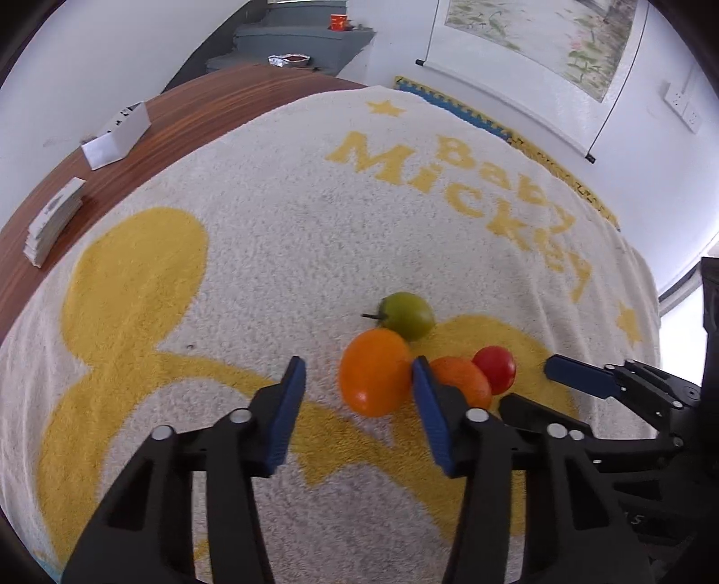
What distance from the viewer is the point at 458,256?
194mm

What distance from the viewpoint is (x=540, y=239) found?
0.219m

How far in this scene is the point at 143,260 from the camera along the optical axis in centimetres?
16.2

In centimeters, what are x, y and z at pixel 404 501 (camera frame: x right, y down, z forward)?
(2.4, 10.5, 11.1)

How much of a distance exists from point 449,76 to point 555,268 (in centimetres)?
107.1

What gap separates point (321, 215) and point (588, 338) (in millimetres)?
245

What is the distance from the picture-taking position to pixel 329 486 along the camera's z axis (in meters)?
0.113

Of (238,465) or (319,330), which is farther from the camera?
(319,330)

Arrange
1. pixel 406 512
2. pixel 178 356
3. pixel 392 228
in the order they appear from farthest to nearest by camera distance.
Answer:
pixel 392 228 > pixel 178 356 > pixel 406 512

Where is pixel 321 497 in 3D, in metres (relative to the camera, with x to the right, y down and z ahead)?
(-0.017, 0.100, 0.109)

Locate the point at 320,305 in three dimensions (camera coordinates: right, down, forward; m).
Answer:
(-0.022, 0.006, 0.162)

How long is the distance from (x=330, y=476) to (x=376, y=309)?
0.098 m

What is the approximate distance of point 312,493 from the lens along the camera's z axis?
110mm

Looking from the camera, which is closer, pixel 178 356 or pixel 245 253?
pixel 178 356

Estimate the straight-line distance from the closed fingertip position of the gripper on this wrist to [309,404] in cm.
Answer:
3.2

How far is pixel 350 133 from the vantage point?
266 millimetres

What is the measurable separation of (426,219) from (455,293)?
6.7cm

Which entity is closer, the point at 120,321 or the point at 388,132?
the point at 120,321

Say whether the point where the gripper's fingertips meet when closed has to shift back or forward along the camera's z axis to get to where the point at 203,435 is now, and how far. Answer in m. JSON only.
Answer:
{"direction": "back", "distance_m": 0.061}

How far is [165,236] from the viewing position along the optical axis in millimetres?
174

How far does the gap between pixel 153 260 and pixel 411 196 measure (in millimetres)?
212

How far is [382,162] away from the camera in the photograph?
24.3cm

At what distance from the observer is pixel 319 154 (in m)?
0.239

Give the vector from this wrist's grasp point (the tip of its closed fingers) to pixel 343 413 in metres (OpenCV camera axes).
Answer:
(-0.007, 0.026, 0.002)

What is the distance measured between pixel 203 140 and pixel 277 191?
0.157 metres

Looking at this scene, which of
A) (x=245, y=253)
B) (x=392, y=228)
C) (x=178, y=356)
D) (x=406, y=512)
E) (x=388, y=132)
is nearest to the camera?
(x=406, y=512)

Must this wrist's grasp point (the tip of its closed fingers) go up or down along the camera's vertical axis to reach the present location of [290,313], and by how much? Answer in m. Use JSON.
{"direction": "up", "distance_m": 0.024}
